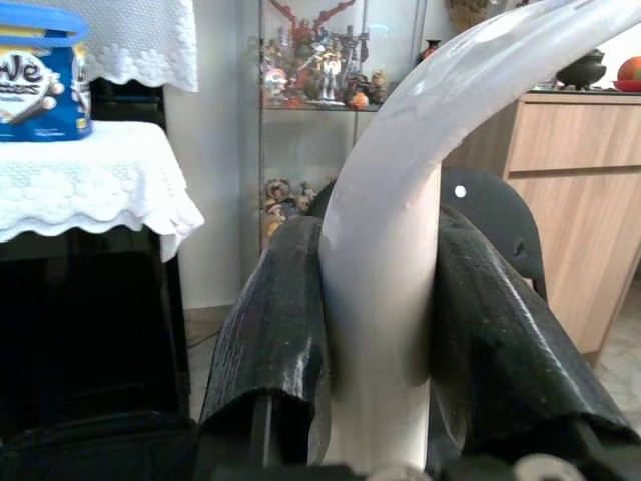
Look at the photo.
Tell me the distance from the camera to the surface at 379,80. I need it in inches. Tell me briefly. Roughly 42.8 inches from the viewpoint.
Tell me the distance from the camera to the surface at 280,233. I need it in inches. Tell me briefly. Roughly 3.2 inches from the viewpoint.
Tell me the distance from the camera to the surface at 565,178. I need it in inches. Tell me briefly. Roughly 37.9 inches from the viewpoint.
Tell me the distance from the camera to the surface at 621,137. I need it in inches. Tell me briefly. Roughly 38.0 inches from the viewpoint.
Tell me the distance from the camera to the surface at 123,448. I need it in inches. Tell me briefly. Roughly 30.2 inches from the viewpoint.
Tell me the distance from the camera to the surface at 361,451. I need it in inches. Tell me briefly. Roughly 3.3 inches from the viewpoint.
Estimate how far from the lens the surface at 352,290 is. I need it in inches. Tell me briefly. That's 2.6 inches.
